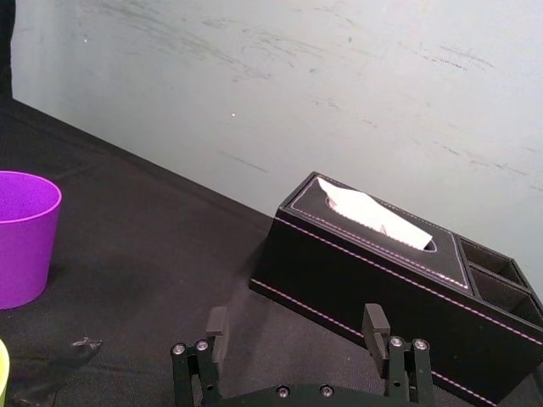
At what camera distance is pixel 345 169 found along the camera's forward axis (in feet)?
2.185

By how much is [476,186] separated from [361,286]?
0.437 m

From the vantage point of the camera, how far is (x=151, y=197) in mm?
415

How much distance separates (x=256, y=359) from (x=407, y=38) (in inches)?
21.81

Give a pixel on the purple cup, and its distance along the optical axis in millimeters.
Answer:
(25, 236), 205 millimeters

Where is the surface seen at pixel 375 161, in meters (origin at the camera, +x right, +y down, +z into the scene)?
(0.193, -0.091, 0.641)

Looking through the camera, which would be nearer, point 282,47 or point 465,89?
point 465,89

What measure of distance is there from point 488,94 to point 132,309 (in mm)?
605

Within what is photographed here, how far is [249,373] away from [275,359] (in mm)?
26

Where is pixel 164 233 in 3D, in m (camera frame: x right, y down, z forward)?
(-0.120, 0.027, 0.362)

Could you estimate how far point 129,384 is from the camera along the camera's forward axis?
0.217 meters

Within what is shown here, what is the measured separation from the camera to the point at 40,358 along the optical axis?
214 millimetres

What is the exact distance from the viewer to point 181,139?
0.771 meters

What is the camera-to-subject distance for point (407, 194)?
2.110 ft

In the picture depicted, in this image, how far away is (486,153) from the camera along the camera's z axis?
57.4 cm

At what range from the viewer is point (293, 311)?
32.2 centimetres

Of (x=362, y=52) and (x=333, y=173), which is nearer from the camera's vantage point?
(x=362, y=52)

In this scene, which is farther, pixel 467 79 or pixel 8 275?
pixel 467 79
